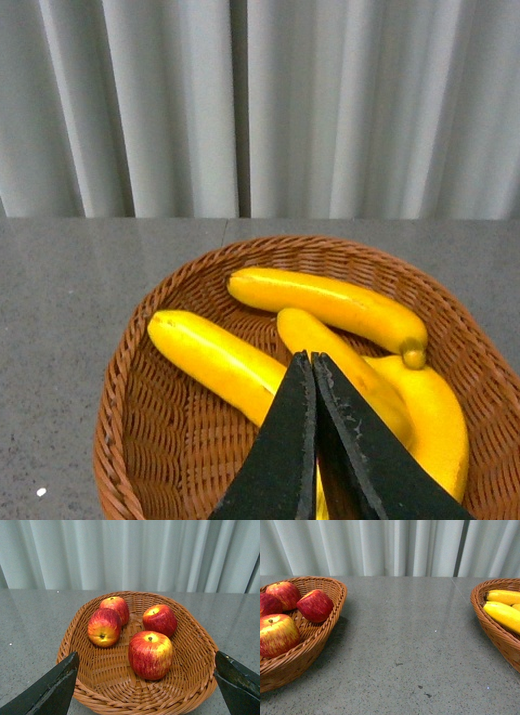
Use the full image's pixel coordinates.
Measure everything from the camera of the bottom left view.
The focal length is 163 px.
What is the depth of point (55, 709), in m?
0.073
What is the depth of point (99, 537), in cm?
59.4
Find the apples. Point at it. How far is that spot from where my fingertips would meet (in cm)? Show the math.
Where the fingertips would meet: pixel (144, 654), depth ≈ 10.2 cm
Apples: pixel (150, 654), depth ≈ 22.7 cm
Forward = object depth - fingertip depth = 22.7 - 10.2 = 12.5 cm
Right of the fingertips ≈ 2.0 cm
Down from the fingertips ≈ 2.7 cm
Total distance = √(forward² + right² + down²) = √(12.5² + 2.0² + 2.7²) = 12.9 cm
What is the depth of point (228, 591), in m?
0.664
